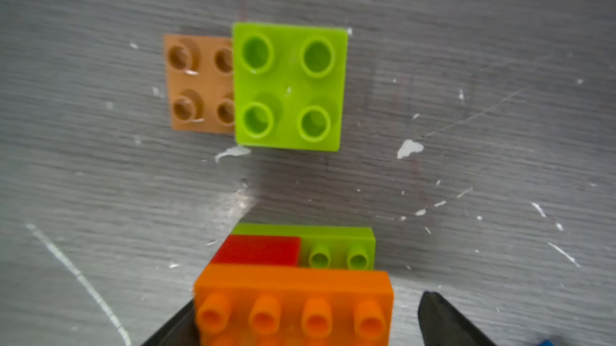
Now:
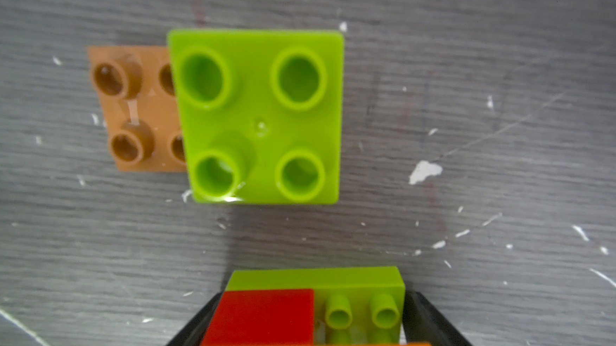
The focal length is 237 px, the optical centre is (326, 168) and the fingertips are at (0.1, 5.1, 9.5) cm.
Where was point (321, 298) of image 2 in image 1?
[307, 245]
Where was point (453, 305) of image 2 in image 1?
[432, 269]
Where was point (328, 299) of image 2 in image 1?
[313, 246]
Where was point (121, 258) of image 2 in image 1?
[160, 208]
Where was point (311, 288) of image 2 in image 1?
[299, 236]
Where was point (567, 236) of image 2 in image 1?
[527, 211]
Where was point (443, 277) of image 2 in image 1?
[424, 242]
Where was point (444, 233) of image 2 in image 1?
[424, 202]
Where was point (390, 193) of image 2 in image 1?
[381, 165]
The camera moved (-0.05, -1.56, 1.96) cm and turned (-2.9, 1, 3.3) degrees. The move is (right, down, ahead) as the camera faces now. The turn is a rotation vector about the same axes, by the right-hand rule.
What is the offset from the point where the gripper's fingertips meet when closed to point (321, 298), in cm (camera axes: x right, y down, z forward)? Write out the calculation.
In image 1: (307, 245)
Lens distortion: small
Without the rotation = (307, 245) rotated by (2.9, -1, -3.3) degrees = (307, 233)
Disparity in y = 233 - 298 = -65 px
Pixels from centre = 233 - 168 = 65 px
Depth = (focal length * move down - pixels from centre * move ahead) / disparity = (237 * (-1.56) - 65 * 1.96) / (-65) = (-369.72 - 127.4) / (-65) = -497.12 / (-65) = 7.6 cm
Right of the camera ≈ -0.1 cm
Down from the camera ≈ 3.9 cm
From the fingertips = (right, down, depth) - fingertips = (-0.1, 3.9, 7.6) - (0.1, 5.1, 9.5) = (-0.2, -1.2, -1.9) cm
Is that point where the fingertips would close? no
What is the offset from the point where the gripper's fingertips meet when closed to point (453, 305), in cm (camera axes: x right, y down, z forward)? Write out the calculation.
In image 1: (432, 269)
Lens distortion: small
Without the rotation = (432, 269) rotated by (2.9, -1, -3.3) degrees = (430, 248)
Disparity in y = 248 - 305 = -57 px
Pixels from centre = 248 - 168 = 80 px
Depth = (focal length * move down - pixels from centre * move ahead) / disparity = (237 * (-1.56) - 80 * 1.96) / (-57) = (-369.72 - 156.8) / (-57) = -526.52 / (-57) = 9.2 cm
Right of the camera ≈ 5.0 cm
Down from the camera ≈ 5.0 cm
From the fingertips = (right, down, depth) - fingertips = (5.0, 5.0, 9.2) - (0.1, 5.1, 9.5) = (4.9, -0.1, -0.3) cm
Is that point where the fingertips would close? maybe
